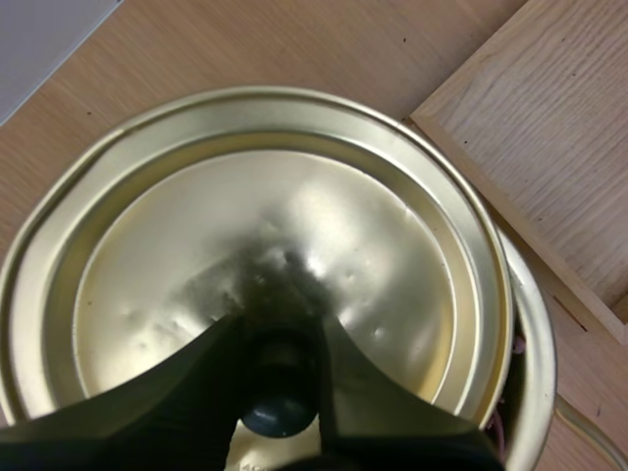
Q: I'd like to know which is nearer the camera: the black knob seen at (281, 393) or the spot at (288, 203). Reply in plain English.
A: The nearer one is the black knob seen at (281, 393).
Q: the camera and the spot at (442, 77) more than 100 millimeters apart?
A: Yes.
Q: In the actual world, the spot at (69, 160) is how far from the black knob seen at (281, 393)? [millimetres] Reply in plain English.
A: It comes to 177 millimeters.
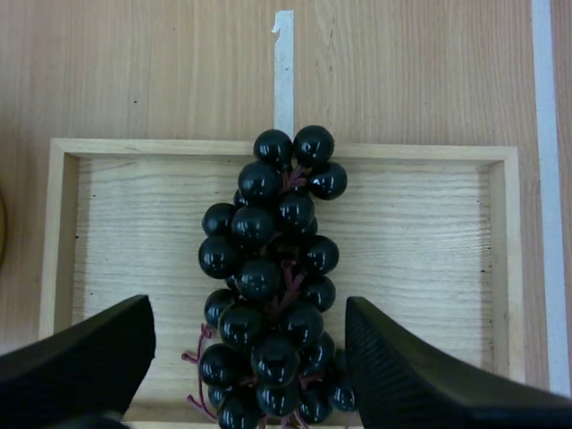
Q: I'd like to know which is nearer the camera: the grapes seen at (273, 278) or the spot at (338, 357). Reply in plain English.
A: The nearer one is the grapes seen at (273, 278).
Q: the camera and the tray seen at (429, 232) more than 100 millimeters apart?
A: Yes.
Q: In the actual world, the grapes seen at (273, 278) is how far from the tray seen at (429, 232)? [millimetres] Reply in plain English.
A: It comes to 104 millimeters.
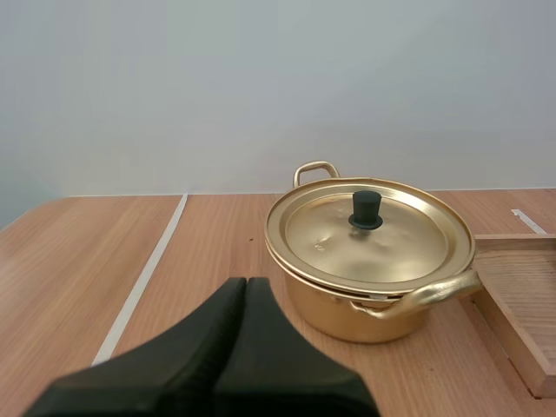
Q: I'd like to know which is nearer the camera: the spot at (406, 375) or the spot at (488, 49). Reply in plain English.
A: The nearer one is the spot at (406, 375).
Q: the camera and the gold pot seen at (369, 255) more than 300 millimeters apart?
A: No.
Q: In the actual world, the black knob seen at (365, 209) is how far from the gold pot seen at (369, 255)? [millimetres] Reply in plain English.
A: It comes to 39 millimeters.
